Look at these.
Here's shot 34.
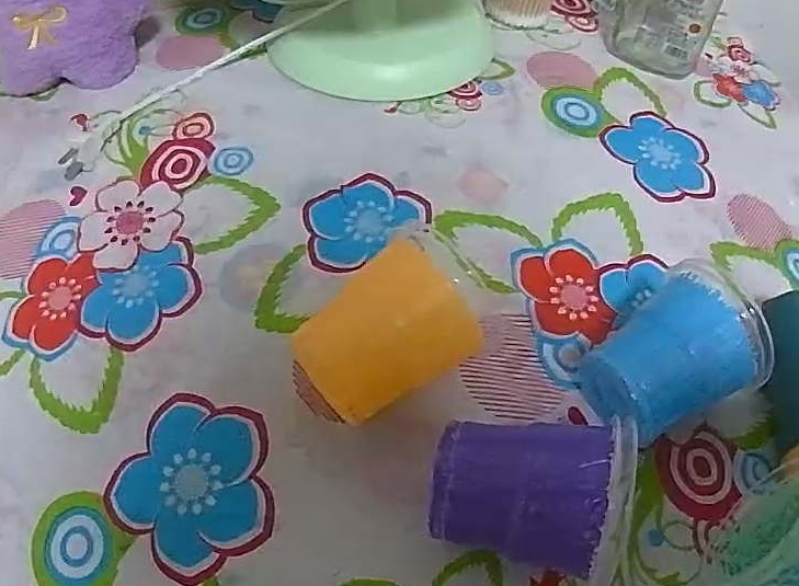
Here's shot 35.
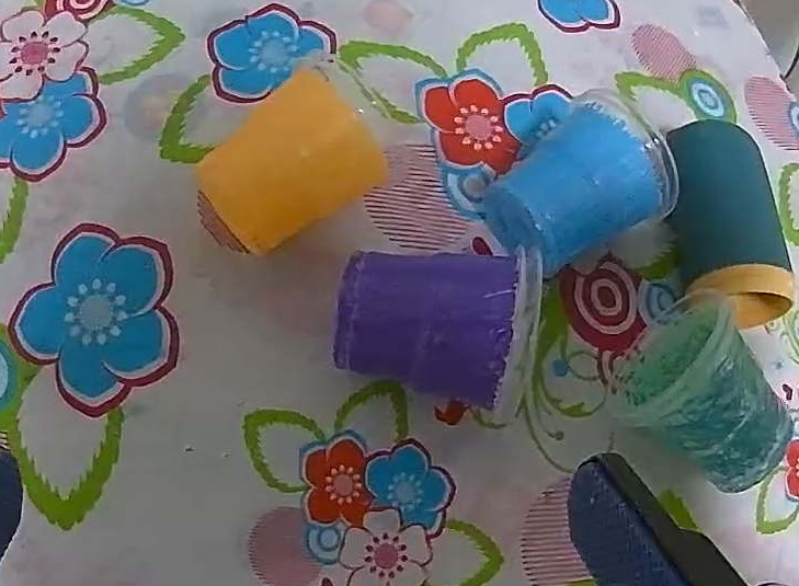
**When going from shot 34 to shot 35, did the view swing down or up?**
Down

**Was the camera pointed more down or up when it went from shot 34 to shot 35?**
Down

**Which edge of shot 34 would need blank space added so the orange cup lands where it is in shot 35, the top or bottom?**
Bottom

